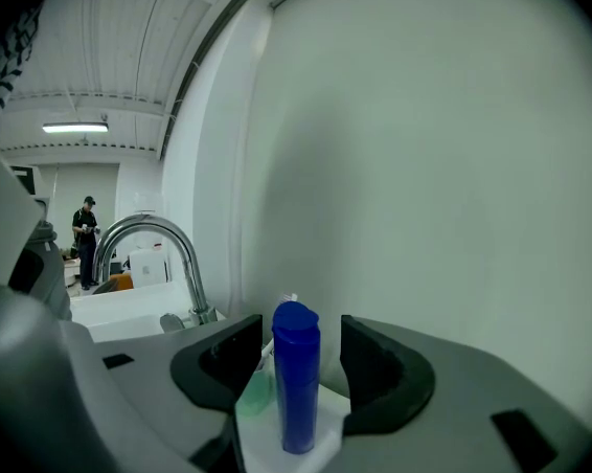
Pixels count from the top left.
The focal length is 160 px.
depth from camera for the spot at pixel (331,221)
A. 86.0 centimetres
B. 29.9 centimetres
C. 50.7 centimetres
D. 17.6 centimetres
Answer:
B.
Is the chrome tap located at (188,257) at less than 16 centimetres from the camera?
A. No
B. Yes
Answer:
A.
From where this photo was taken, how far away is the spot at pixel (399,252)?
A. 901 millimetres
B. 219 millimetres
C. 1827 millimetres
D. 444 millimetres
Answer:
B.
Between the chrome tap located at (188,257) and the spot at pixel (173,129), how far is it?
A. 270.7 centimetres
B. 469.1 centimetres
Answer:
A.
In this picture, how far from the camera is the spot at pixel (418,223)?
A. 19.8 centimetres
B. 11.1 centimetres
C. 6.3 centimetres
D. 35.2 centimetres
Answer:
A.
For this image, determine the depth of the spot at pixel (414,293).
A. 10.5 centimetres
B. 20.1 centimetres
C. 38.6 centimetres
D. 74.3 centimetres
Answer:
B.
